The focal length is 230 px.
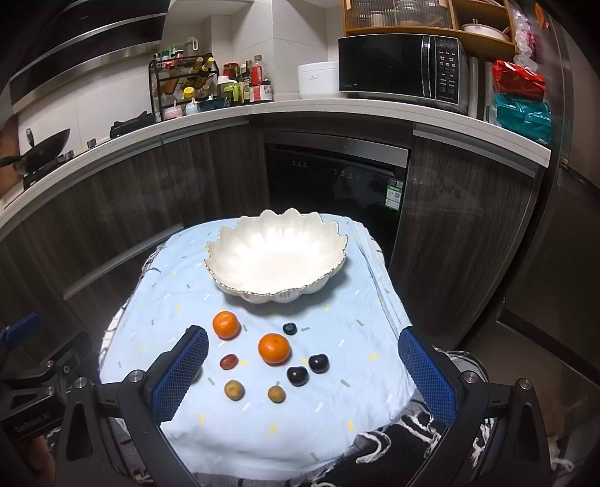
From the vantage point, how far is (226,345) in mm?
338

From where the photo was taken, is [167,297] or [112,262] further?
[112,262]

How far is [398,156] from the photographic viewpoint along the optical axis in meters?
0.507

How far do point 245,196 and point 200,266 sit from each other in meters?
0.532

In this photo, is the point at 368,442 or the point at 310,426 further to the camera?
the point at 310,426

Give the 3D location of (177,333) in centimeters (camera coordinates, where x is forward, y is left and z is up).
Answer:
(35.3, 22.3, -13.3)

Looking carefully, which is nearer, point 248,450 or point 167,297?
point 248,450

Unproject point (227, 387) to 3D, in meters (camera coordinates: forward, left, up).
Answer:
(0.262, 0.102, -0.172)

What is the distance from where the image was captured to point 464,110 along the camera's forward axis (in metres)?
0.505

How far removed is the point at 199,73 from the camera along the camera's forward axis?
79.6 centimetres

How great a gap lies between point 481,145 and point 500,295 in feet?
1.207

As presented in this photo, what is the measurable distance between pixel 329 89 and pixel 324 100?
336 millimetres

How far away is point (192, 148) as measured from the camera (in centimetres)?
68.7

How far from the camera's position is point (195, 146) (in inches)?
27.19

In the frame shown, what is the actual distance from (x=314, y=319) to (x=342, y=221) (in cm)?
31.9

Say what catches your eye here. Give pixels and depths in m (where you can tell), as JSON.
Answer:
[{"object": "light blue cloth", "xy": [337, 394], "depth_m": 0.268}, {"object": "microwave", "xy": [404, 69]}, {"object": "bottle rack", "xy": [183, 86], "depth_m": 0.816}, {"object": "built-in dishwasher", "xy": [333, 179], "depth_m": 0.699}, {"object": "blueberry", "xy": [289, 328], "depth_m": 0.354}, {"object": "white scalloped bowl", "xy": [275, 257], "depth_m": 0.511}]

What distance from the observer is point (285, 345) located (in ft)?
1.010

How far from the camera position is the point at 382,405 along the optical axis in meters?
0.247
